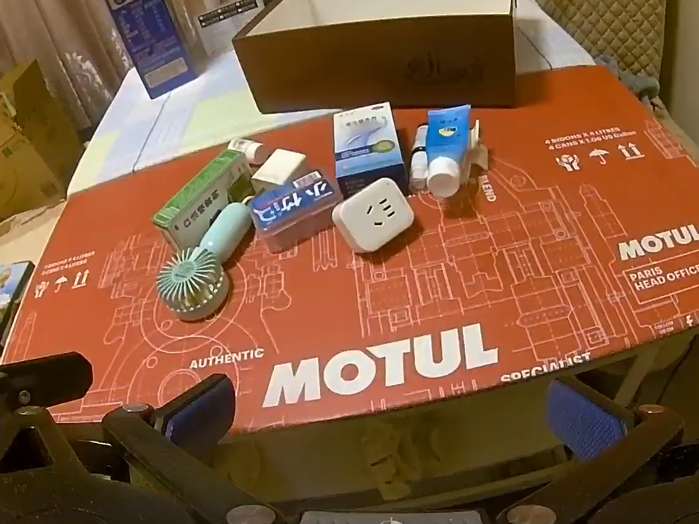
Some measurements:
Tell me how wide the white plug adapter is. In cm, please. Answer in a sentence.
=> The true width of the white plug adapter is 6.3 cm.
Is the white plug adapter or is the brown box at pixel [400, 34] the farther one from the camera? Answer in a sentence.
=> Depth comparison of the white plug adapter and the brown box at pixel [400, 34]: the farther is the brown box.
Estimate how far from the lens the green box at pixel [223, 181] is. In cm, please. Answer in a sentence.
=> The green box at pixel [223, 181] appears at a camera distance of 46.1 cm.
